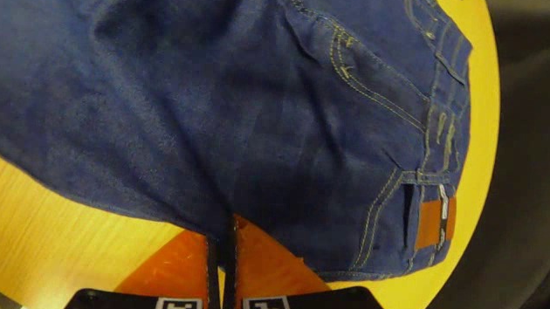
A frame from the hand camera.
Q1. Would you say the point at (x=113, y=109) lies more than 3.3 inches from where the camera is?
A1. yes

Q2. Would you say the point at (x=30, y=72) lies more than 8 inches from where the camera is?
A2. no

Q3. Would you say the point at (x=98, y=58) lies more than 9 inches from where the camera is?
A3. no

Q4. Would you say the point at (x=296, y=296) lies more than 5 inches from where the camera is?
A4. no

